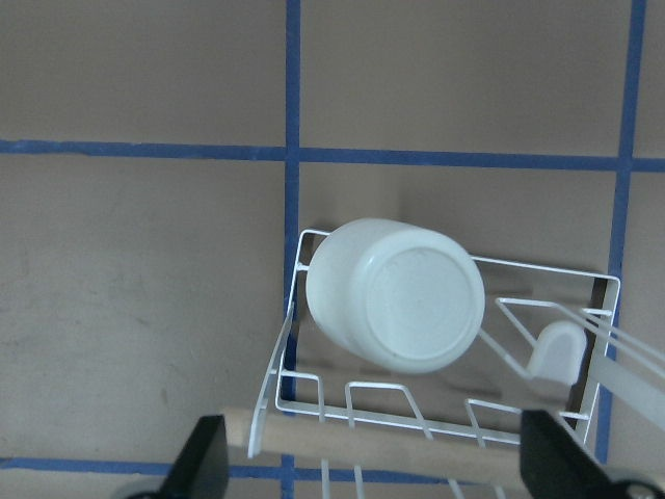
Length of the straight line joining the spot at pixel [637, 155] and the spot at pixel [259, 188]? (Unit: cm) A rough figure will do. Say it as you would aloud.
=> Twenty-seven centimetres.
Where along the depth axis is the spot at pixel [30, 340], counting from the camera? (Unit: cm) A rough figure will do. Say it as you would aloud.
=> Thirty-six centimetres.
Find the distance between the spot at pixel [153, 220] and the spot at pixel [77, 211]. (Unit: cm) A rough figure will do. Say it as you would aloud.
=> Six centimetres.
